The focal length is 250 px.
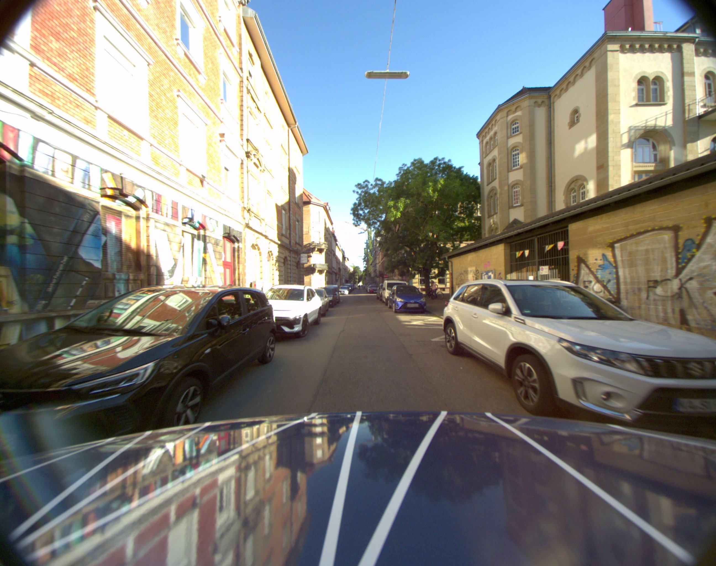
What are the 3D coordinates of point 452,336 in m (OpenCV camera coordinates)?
(1.94, 1.06, 5.26)

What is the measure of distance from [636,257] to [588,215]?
1490mm

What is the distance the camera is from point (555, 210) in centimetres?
1746

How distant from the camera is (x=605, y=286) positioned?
21.7 feet

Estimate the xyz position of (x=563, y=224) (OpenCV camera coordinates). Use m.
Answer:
(6.53, -1.95, 8.06)

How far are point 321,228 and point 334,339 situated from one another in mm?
34819

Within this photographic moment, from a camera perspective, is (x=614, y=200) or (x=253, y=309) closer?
(x=253, y=309)

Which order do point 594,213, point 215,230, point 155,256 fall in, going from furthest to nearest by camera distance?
1. point 215,230
2. point 155,256
3. point 594,213

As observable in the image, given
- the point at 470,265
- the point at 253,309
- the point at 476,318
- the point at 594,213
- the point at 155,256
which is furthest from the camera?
the point at 470,265

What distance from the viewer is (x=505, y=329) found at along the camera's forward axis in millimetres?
3493

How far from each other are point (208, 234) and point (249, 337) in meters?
7.49

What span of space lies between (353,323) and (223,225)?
23.2 feet

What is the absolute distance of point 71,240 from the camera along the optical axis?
17.0 ft

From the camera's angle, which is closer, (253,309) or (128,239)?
(253,309)

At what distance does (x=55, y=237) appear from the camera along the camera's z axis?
15.9ft

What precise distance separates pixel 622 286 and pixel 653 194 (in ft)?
7.26

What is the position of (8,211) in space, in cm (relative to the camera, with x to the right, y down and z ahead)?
(-597, -127, 428)

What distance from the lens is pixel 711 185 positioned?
4628mm

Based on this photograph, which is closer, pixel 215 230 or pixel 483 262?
pixel 215 230

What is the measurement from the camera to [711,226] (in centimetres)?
459

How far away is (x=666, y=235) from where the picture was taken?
5.30 metres

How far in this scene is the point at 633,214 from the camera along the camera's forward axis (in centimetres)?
592

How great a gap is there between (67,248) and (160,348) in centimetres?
460
